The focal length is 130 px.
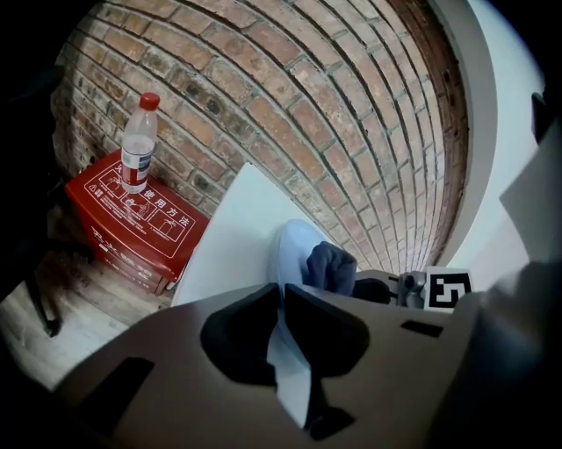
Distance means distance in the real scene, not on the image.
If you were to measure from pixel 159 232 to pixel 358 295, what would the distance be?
0.41 meters

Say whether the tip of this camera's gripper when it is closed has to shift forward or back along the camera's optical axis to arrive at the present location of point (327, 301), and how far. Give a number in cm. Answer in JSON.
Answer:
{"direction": "back", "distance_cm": 4.3}

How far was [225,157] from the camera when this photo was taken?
0.28 metres

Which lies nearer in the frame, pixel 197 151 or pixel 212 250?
pixel 212 250

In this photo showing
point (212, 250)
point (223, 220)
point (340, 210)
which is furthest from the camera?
point (340, 210)

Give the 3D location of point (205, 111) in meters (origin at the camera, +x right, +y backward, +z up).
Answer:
(-0.154, -0.207, 0.231)

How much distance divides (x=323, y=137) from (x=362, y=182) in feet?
0.57

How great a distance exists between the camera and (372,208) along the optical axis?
1.284ft

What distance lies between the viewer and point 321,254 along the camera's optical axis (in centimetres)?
14.6

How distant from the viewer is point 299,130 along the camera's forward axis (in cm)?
24.6

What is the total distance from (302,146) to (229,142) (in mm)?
162

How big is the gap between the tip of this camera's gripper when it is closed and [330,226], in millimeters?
374

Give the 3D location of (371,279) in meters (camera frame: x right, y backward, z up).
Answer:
(0.136, -0.164, -0.085)

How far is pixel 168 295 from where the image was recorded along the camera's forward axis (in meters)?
0.48

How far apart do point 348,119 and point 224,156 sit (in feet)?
0.95

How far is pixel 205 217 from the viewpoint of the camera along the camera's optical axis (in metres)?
0.37

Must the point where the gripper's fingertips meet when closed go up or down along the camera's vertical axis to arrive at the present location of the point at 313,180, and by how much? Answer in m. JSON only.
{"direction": "up", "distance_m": 0.162}

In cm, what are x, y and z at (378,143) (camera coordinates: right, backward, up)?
(24.5, -25.5, 19.6)

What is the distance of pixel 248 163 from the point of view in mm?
278

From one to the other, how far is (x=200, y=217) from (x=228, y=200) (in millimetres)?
245

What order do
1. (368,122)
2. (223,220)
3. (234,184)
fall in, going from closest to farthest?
(223,220), (234,184), (368,122)

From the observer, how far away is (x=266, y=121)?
9.19 inches

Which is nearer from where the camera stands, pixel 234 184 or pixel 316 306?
pixel 316 306

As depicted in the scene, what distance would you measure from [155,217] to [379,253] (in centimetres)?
90.9

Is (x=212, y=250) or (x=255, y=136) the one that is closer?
(x=212, y=250)

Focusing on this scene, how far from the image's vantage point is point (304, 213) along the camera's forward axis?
391mm

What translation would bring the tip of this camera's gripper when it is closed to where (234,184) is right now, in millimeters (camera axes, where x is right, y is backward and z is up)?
(-77, -84, 111)
